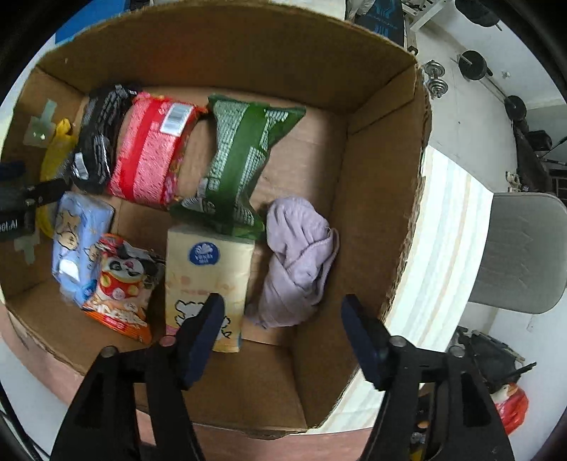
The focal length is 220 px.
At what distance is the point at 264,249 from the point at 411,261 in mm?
166

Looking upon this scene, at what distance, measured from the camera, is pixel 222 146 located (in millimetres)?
120

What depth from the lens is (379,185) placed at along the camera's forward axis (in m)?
0.116

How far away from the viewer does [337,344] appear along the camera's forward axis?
4.93 inches

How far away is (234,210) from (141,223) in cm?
11.3

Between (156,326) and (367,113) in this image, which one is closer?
(367,113)

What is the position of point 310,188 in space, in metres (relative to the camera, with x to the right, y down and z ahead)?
(0.024, -0.045, 0.182)

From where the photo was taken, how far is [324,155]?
6.93 inches

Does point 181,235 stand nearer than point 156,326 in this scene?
Yes

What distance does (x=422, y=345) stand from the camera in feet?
0.817

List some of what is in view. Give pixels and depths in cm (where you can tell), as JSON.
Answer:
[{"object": "lilac cloth", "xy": [297, 262], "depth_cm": 14.4}, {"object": "grey chair", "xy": [521, 251]}, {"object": "yellow tissue pack", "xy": [209, 277], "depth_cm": 13.9}, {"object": "orange panda packet", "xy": [120, 283], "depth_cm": 14.1}]

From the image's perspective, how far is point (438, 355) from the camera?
63 mm

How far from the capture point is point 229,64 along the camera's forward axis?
119mm

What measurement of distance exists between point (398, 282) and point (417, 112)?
86mm

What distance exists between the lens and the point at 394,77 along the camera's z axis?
0.315ft

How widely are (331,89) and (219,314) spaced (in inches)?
6.72

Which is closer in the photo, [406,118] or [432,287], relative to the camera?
[406,118]

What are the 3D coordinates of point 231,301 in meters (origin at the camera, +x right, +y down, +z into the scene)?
(-0.036, 0.043, 0.145)
